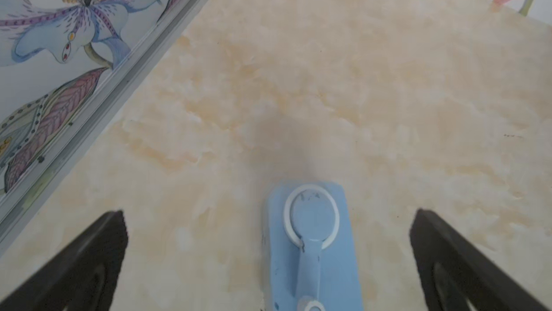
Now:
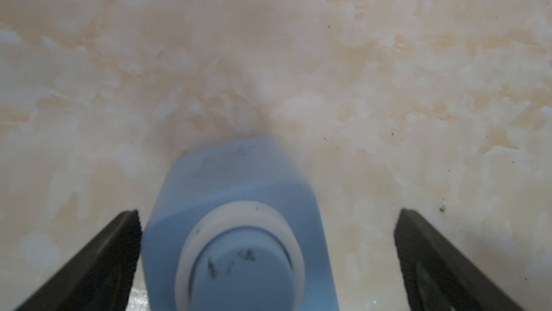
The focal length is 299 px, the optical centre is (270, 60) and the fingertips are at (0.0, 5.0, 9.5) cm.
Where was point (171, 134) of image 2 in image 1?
[262, 185]
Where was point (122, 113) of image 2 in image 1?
[240, 167]
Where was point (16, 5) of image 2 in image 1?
[204, 106]
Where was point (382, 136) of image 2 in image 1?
[390, 216]
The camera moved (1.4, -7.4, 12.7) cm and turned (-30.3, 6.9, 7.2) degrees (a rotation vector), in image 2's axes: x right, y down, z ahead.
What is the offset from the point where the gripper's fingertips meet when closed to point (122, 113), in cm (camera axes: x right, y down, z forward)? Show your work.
Match in image 1: (240, 167)
Lens distortion: small, but non-square pixels can throw off triangulation
Depth by eye ≈ 14.2 cm
Right of the camera = (x - centre x) × depth / focal length = (122 - 270) × 14.2 / 299 = -7.0 cm
Down from the camera = (y - centre y) × depth / focal length = (113 - 60) × 14.2 / 299 = 2.5 cm
Offset = (right, down, depth) - fingertips = (-7.0, 2.5, 14.2) - (0.0, 5.0, 9.5) = (-7.0, -2.5, 4.7) cm
Is that point where the fingertips would close? no
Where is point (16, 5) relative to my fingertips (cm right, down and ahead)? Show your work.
Match in image 1: (204, 106)
Lens distortion: small
Without the rotation = (204, 106) rotated by (30.3, -6.9, -7.2) degrees = (156, -48)
Parallax in x = 156 - 16 = 140 px
Pixels from centre = 156 - 270 = -114 px
Depth = (focal length × move right - pixels from centre × move ahead) / parallax = (299 × 1.4 - (-114) × 12.7) / 140 = (418.6 - (-1447.8)) / 140 = 1866.4 / 140 = 13.3 cm
Right of the camera ≈ -11.3 cm
Down from the camera ≈ -2.3 cm
Offset = (right, down, depth) - fingertips = (-11.3, -2.3, 13.3) - (0.0, 5.0, 9.5) = (-11.3, -7.3, 3.8) cm
Is that point where the fingertips would close? no
